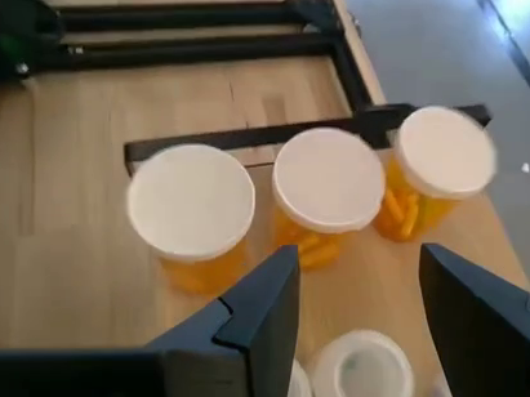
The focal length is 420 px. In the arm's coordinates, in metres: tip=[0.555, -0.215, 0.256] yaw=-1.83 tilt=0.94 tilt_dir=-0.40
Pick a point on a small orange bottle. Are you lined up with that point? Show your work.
Small orange bottle: pixel (440, 170)
Going straight down, the gripper lands at: (308, 345)
Gap right in the image ≈ 0.045 m
Gap up in the image ≈ 0.060 m
Image right, in the arm's axes = (cos(yaw), sin(yaw)) = (cos(-1.83), sin(-1.83)) = (-0.256, -0.967)
Image up, in the arm's axes = (-sin(yaw), cos(yaw)) = (0.967, -0.256)
Move = gap right × image right + gap up × image up = 0.045 × (-0.256, -0.967) + 0.060 × (0.967, -0.256) = (0.046, -0.059) m
New position = tip + move = (0.555, -0.215) + (0.046, -0.059) = (0.601, -0.274) m
Distance to move = √(0.046² + (-0.059)²) = 0.075 m
Lined up (within 0.02 m)? 0.075 ≥ 0.02, so no
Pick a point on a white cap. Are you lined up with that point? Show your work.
White cap: pixel (191, 195)
Going straight down, the gripper lands at: (308, 345)
Gap right in the image ≈ -0.053 m
Gap up in the image ≈ 0.036 m
Image right, in the arm's axes = (cos(yaw), sin(yaw)) = (cos(-1.83), sin(-1.83)) = (-0.256, -0.967)
Image up, in the arm's axes = (-sin(yaw), cos(yaw)) = (0.967, -0.256)
Move = gap right × image right + gap up × image up = -0.053 × (-0.256, -0.967) + 0.036 × (0.967, -0.256) = (0.048, 0.042) m
New position = tip + move = (0.555, -0.215) + (0.048, 0.042) = (0.603, -0.173) m
Distance to move = √(0.048² + 0.042²) = 0.064 m
Lined up (within 0.02 m)? 0.064 ≥ 0.02, so no
